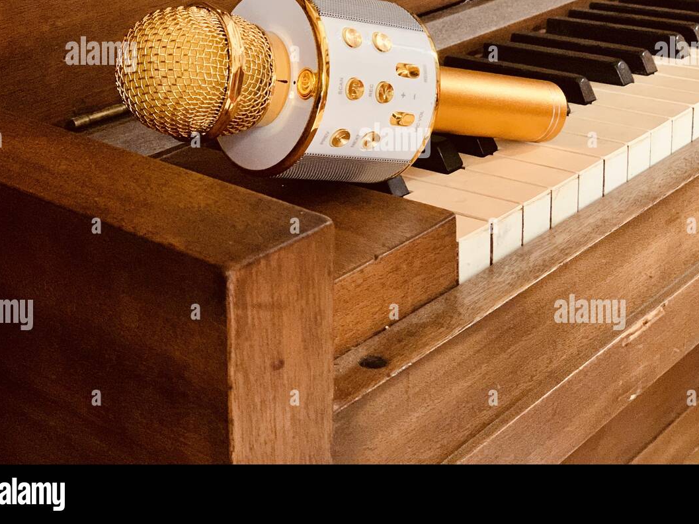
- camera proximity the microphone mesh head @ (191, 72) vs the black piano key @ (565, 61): the microphone mesh head
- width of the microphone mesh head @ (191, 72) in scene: 58 mm
